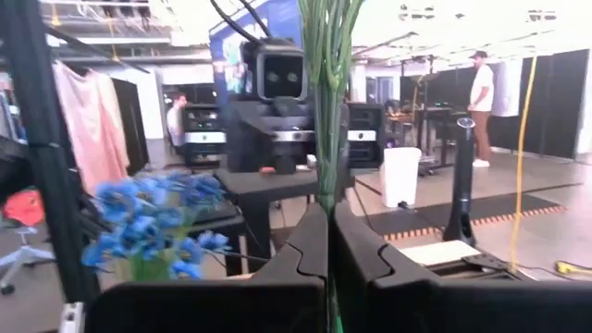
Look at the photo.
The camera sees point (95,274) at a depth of 42.2 centimetres.
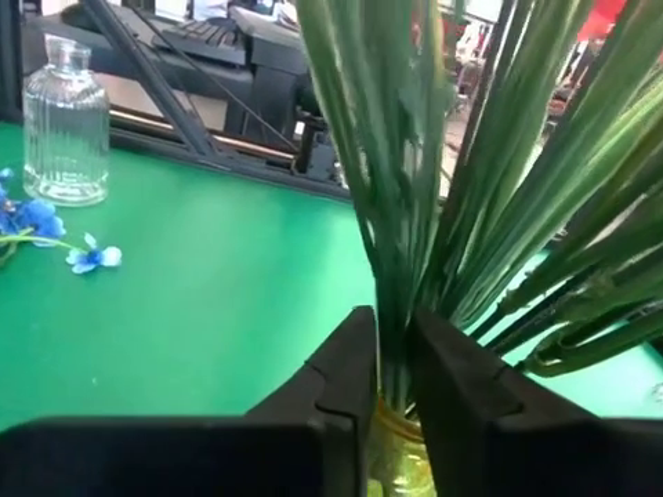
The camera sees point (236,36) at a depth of 86.6 centimetres.
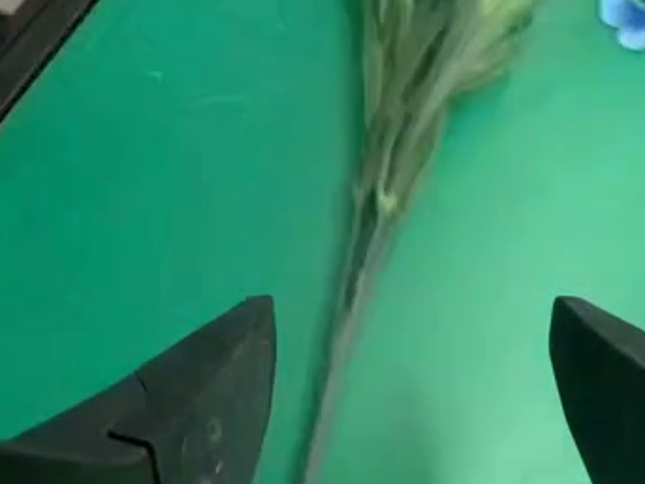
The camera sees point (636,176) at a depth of 19.2 centimetres.
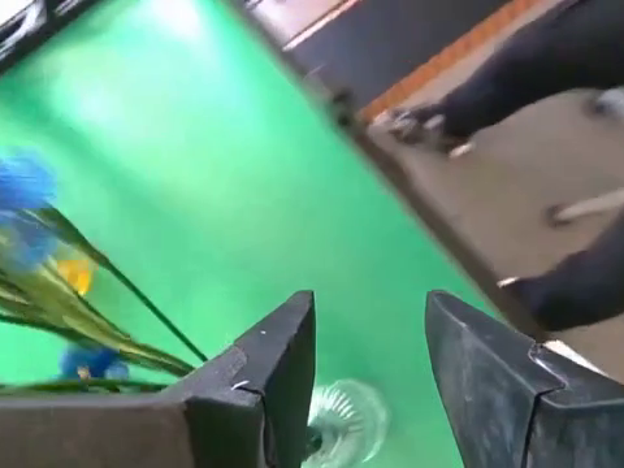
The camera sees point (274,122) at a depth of 49.3 centimetres.
